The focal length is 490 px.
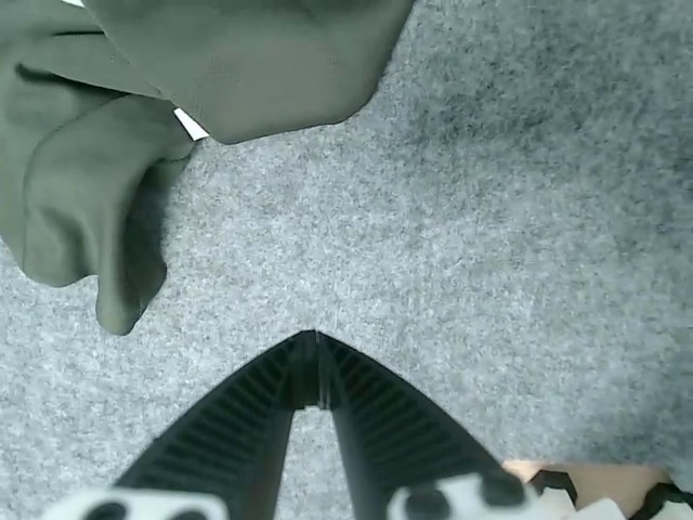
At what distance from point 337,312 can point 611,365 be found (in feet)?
0.395

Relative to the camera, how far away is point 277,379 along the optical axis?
4.37 inches

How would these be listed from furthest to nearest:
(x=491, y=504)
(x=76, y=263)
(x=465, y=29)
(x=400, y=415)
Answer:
(x=76, y=263), (x=465, y=29), (x=400, y=415), (x=491, y=504)

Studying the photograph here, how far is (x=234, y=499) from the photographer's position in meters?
0.077

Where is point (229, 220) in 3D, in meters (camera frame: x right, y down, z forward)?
(-0.050, -0.018, 0.213)

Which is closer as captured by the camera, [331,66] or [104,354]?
[331,66]

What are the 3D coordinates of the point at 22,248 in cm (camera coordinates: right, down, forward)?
(-13.4, -0.5, 20.4)

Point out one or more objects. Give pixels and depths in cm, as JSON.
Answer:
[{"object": "grey worktop", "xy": [520, 218], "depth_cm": 20.0}, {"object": "olive shirt", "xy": [97, 141], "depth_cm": 17.4}]

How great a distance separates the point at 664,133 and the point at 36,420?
315mm

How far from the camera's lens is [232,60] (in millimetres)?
165

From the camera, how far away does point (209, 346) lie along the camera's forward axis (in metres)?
0.230

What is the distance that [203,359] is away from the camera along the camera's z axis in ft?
0.762

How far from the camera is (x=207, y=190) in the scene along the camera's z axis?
21.1 centimetres

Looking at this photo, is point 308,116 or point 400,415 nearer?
point 400,415

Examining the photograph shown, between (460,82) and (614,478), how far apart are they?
0.192m

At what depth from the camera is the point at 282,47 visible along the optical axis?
0.165m

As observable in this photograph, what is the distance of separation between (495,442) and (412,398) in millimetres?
144

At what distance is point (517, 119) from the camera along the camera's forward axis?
0.191 m
